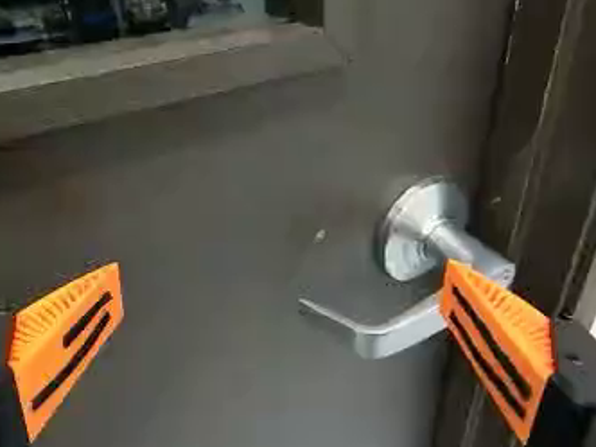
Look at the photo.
Question: Need depth of pixel [485, 392] from the camera. Answer in a sentence.
Answer: It's 47 cm away.

Question: Where along the depth axis is pixel [155, 424], counting from the camera? Tell me briefly.
Answer: Maybe 30 cm.

Question: Is pixel [499, 15] nearer the camera than pixel [275, 377], or is it the reverse? Tell me briefly.
Answer: Should be pixel [499, 15].

Question: Depth estimate for pixel [356, 408], please. Tell me briefly.
Answer: 43 cm from the camera.

